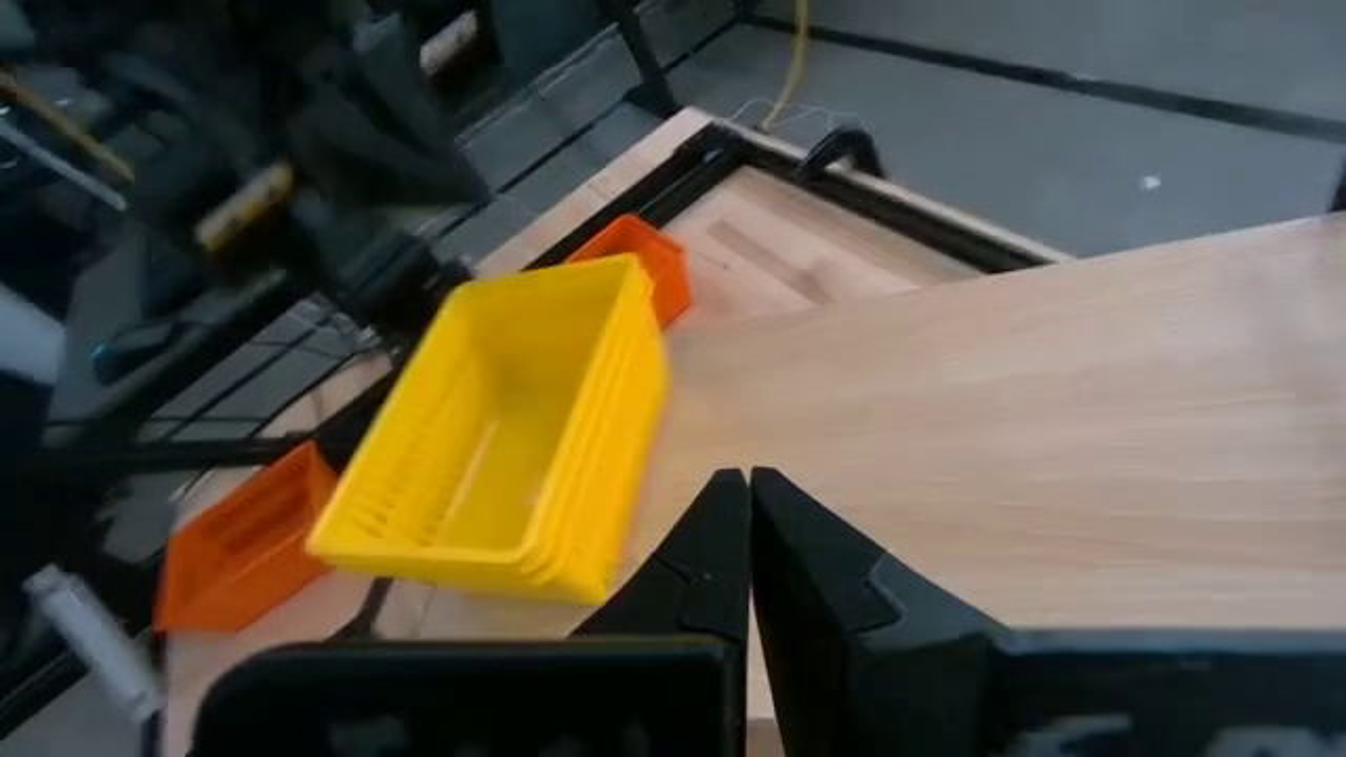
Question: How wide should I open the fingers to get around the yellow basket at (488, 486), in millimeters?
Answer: 125 millimeters

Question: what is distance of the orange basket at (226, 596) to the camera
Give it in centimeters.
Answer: 58 centimeters

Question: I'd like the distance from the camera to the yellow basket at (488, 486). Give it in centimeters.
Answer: 35 centimeters

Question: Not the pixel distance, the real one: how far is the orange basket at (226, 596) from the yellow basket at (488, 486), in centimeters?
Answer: 39 centimeters

